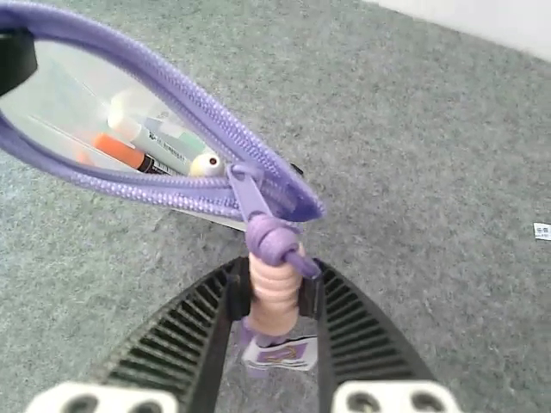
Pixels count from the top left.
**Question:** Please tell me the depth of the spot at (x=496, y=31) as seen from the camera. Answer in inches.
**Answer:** 15.1

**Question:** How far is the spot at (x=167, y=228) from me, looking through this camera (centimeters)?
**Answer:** 31.5

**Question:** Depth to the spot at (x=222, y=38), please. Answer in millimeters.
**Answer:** 411

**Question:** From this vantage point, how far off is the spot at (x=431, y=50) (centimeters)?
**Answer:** 39.0

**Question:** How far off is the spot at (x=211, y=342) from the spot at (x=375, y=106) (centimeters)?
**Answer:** 31.2

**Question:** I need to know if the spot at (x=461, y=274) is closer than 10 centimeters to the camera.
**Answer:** no

